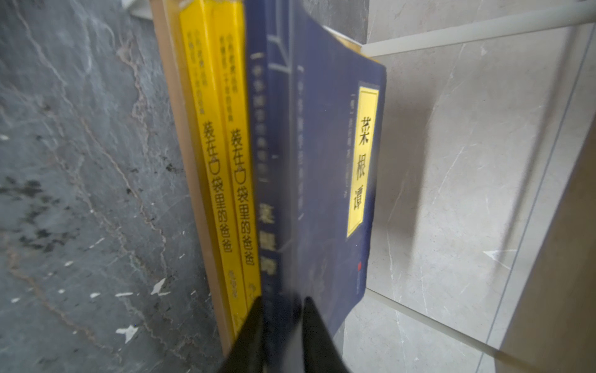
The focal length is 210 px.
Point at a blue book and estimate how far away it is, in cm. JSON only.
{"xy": [315, 86], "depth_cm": 8.1}
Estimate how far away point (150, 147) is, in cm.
11.1
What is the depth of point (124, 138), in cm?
10.2
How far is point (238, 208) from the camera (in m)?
0.091
